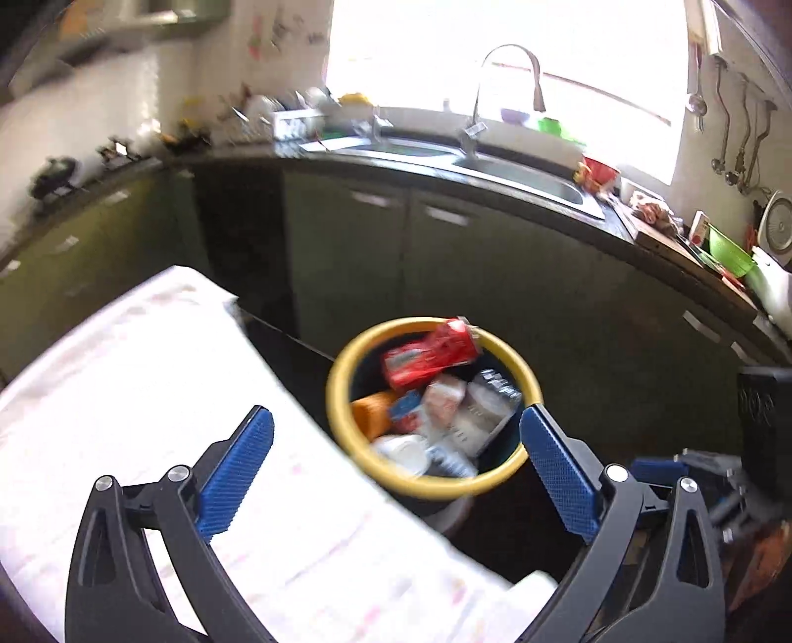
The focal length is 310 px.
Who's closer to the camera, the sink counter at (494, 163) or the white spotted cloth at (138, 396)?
white spotted cloth
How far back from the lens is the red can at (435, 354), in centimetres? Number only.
33.5
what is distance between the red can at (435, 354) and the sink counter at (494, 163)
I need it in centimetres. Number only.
75.1
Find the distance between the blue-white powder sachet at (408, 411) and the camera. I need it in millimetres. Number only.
325
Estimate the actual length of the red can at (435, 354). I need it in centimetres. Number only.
11.1
